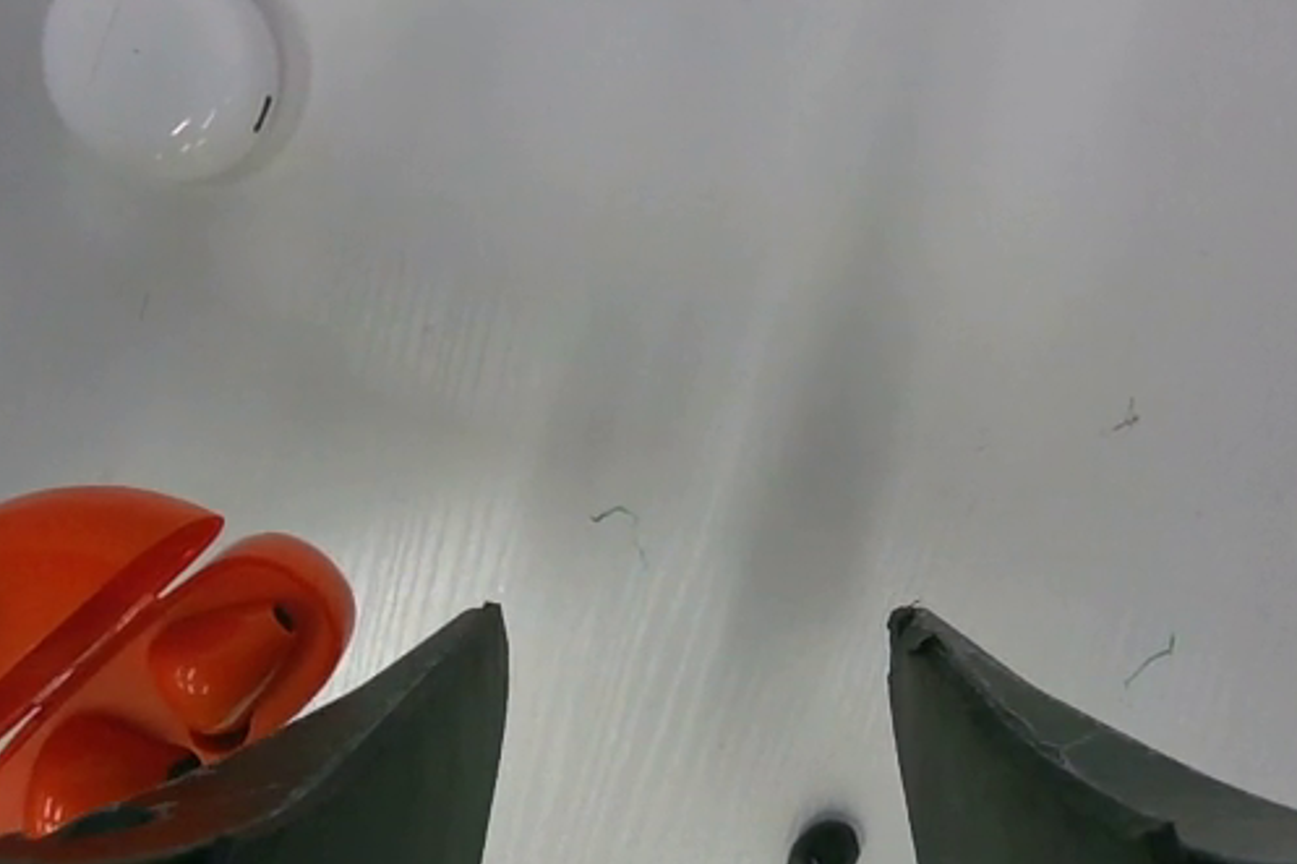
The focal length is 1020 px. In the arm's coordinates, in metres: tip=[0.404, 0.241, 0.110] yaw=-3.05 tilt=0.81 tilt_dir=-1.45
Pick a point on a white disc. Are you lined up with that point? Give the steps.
White disc: at (163, 63)
Spot straight below the gripper: (709, 549)
Gap right in the picture ≈ -0.116 m
Gap up in the picture ≈ 0.106 m
Picture right, in the arm's axes = (cos(yaw), sin(yaw)) = (cos(-3.05), sin(-3.05)) = (-0.996, -0.091)
Picture up, in the arm's axes = (-sin(yaw), cos(yaw)) = (0.091, -0.996)
Move = gap right × picture right + gap up × picture up = -0.116 × (-0.996, -0.091) + 0.106 × (0.091, -0.996) = (0.125, -0.095) m
Target = tip + move = (0.404, 0.241) + (0.125, -0.095) = (0.529, 0.146) m
Distance to move = √(0.125² + (-0.095)²) = 0.157 m
Lined up (within 0.02 m)? 0.157 ≥ 0.02, so no
